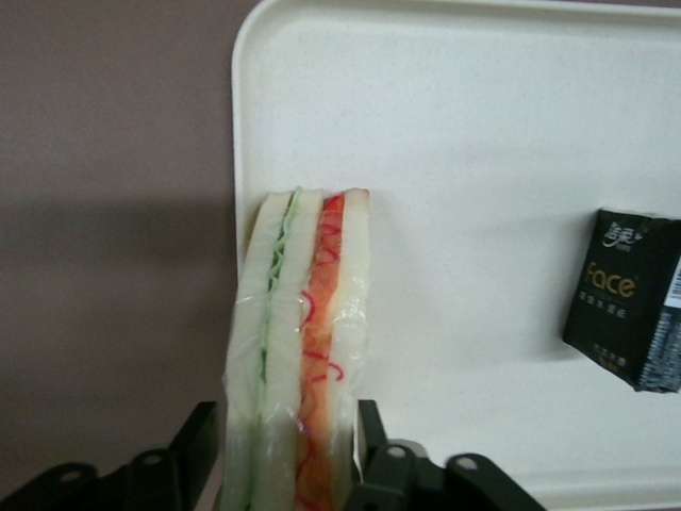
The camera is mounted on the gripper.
In this image, the depth of the sandwich at (x=303, y=352) is roughly 14.2 centimeters.
In this image, the depth of the point at (x=634, y=215) is roughly 18.4 centimeters.
In this image, the depth of the point at (x=128, y=369) is roughly 21.0 centimeters.
In this image, the depth of the point at (x=631, y=120) is roughly 20.6 centimeters.
In this image, the depth of the point at (x=660, y=281) is roughly 16.6 centimeters.
In this image, the depth of the point at (x=79, y=33) is roughly 17.8 centimeters.
The real-world distance between the point at (x=128, y=369) and the sandwich at (x=303, y=352) is approximately 12.0 centimeters.
The image puts the point at (x=500, y=284) at a depth of 21.7 centimeters.
